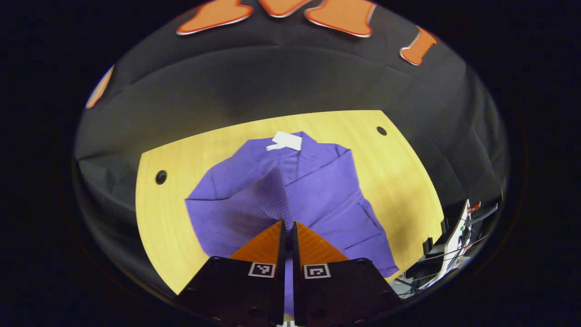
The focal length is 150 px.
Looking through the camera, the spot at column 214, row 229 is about 31 cm away.
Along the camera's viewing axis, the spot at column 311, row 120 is 53 cm out.
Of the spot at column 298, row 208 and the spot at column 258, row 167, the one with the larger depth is the spot at column 258, row 167.
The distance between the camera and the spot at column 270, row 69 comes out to 27 cm.
